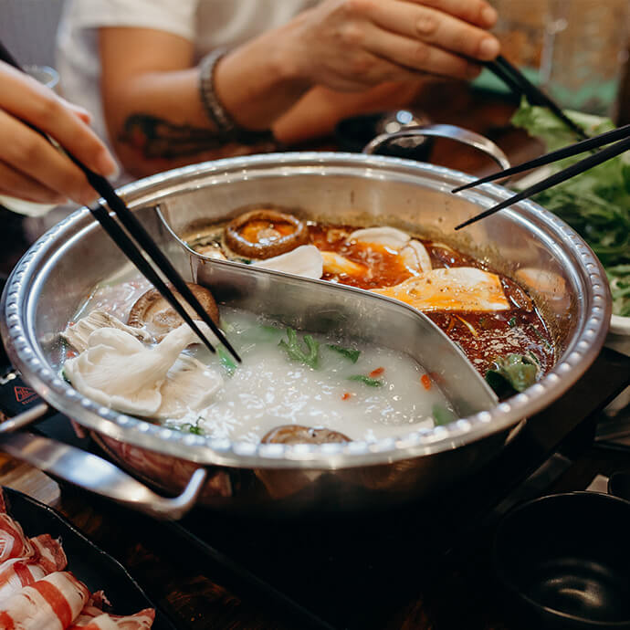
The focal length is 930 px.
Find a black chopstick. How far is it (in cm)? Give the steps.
Position in the image: (142, 265)
Opposite edges: (93, 206), (214, 351)
Span in the image = √((214 - 93)² + (351 - 206)²) = 189 px
Actual span ≈ 9.1 cm
Distance = focal length × actual span / span in the image = 930 × 9.1 / 189 = 44.8 cm
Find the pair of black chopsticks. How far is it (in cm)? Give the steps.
Position in the image: (561, 174)
Opposite edges: (456, 227), (629, 134)
Span in the image = √((629 - 456)² + (227 - 134)²) = 196 px
Actual span ≈ 9.7 cm
Distance = focal length × actual span / span in the image = 930 × 9.7 / 196 = 46.0 cm
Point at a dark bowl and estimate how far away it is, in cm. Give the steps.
Position in the image: (372, 129)
Opposite edges: (335, 129), (432, 145)
Span in the image = √((432 - 335)² + (145 - 129)²) = 98 px
Actual span ≈ 8.3 cm
Distance = focal length × actual span / span in the image = 930 × 8.3 / 98 = 78.8 cm
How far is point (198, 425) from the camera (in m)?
0.465
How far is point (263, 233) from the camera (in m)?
0.597
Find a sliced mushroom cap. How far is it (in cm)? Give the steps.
Position in the image: (165, 313)
Opposite edges: (127, 320), (215, 301)
Span in the image = √((215 - 127)² + (320 - 301)²) = 90 px
Actual span ≈ 5.1 cm
Distance = focal length × actual span / span in the image = 930 × 5.1 / 90 = 52.7 cm
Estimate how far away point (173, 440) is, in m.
0.399
